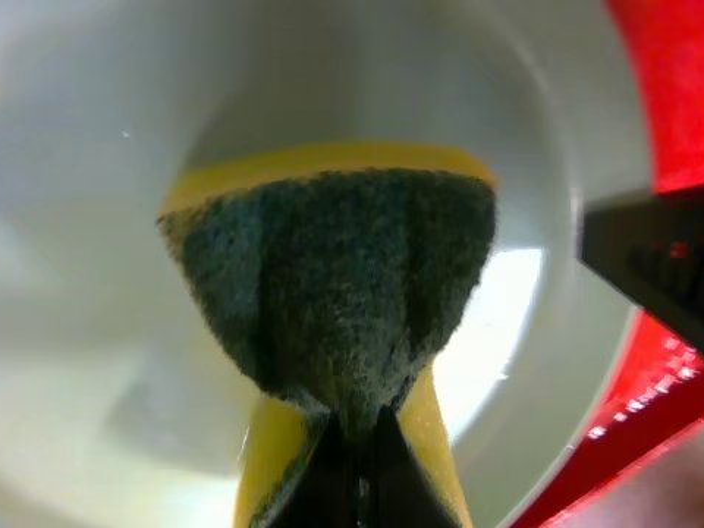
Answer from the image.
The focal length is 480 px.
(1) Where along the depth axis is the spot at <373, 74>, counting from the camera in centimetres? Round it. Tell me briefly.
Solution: 11 cm or so.
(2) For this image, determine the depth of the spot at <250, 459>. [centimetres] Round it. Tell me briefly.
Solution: Close to 11 cm.
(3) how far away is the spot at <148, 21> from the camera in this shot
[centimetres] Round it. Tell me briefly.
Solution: About 9 cm from the camera.
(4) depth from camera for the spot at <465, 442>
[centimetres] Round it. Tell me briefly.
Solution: It's roughly 16 cm from the lens.
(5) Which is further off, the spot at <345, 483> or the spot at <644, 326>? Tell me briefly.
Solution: Farther: the spot at <644, 326>
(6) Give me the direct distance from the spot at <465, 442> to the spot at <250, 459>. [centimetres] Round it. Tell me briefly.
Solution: Somewhere around 8 cm.
